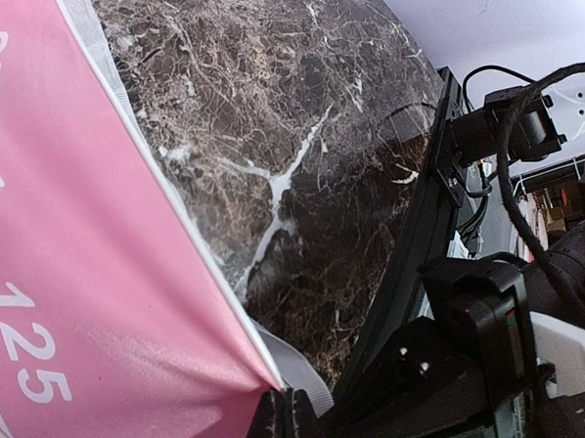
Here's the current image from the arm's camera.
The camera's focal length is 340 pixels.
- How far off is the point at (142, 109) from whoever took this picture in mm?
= 164
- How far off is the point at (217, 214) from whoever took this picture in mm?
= 179
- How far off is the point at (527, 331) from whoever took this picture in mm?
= 104
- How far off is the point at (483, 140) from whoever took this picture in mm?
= 358
